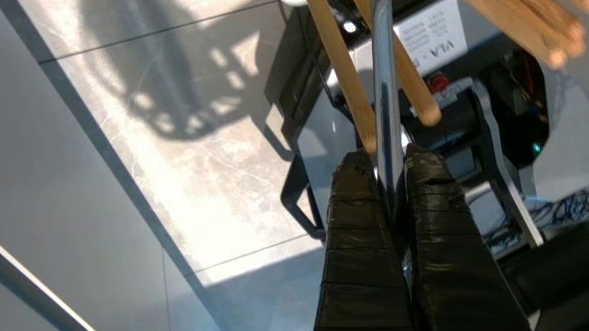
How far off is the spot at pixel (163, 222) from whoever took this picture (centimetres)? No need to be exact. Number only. 107
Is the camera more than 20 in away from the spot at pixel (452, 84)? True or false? true
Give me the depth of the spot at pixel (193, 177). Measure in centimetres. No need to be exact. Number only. 101
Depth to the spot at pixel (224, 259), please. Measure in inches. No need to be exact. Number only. 47
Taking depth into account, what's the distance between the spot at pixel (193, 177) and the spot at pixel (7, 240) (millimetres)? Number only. 527
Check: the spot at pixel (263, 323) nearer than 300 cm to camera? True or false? true
